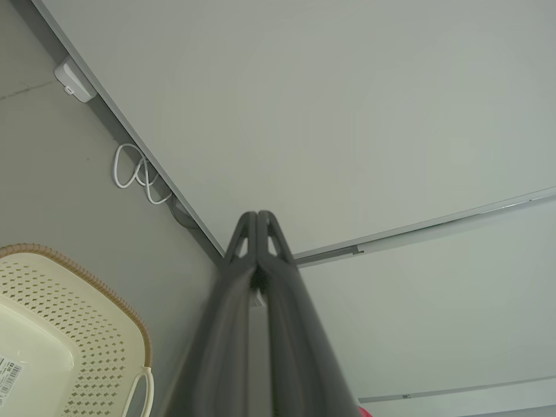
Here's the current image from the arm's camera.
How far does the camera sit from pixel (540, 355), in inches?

45.2 in.

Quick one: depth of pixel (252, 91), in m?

0.614 m.

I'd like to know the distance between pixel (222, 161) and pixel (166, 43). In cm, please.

28.7 cm.

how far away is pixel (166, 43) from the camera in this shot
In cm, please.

55.9 cm.

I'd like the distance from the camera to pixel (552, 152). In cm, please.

67.2 cm.

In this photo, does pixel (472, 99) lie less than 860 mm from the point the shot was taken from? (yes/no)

Yes.

